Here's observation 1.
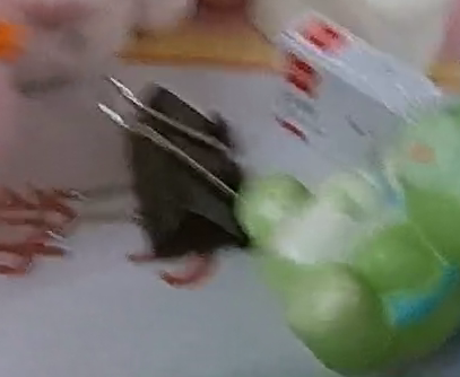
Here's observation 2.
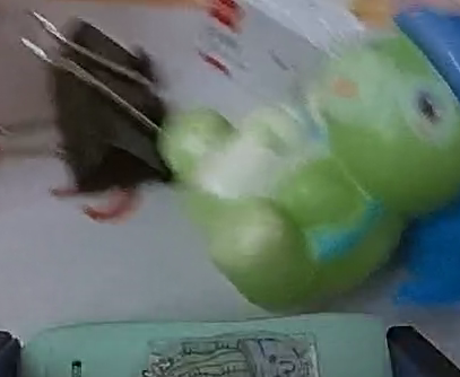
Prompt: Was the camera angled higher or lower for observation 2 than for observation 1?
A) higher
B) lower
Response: B

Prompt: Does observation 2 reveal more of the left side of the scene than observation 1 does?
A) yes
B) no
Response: B

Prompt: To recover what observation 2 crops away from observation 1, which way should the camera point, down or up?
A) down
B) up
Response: B

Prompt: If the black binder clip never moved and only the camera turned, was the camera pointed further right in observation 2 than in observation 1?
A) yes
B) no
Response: A

